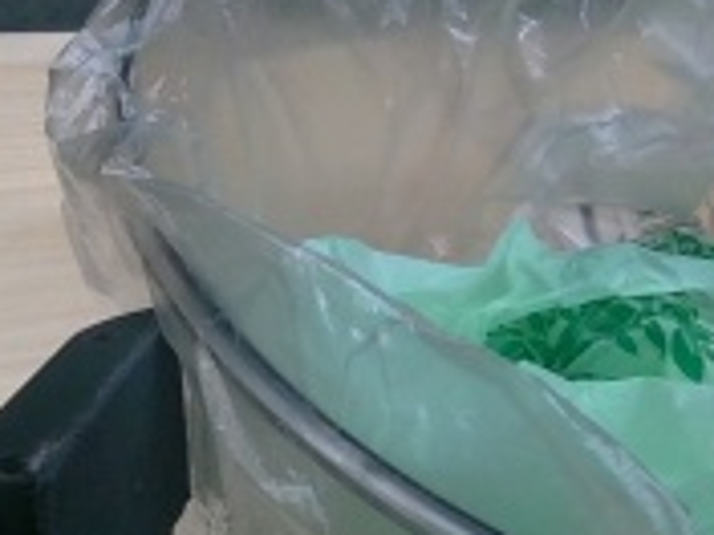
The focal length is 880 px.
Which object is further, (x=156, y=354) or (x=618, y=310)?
(x=618, y=310)

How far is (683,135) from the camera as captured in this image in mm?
187

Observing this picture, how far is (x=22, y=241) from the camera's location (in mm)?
306

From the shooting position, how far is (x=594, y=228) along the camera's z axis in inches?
7.65

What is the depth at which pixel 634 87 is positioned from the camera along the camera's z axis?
18.4cm

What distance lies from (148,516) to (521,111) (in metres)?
0.131

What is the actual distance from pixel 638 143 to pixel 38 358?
0.188 m

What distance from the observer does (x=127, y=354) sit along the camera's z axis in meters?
0.083

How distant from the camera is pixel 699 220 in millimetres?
195

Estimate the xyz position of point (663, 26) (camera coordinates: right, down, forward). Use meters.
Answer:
(0.062, -0.049, 0.177)

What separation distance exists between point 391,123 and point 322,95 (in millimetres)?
17

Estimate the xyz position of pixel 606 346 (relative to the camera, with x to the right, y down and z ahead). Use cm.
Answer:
(4.9, 1.5, 16.9)

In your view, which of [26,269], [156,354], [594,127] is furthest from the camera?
[26,269]

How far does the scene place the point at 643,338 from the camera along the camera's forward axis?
0.557ft

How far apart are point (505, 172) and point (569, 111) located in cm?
1.9

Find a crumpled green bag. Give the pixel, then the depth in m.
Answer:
(578, 354), 0.169 m

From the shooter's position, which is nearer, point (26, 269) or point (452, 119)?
point (452, 119)

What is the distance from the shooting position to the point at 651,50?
0.180m
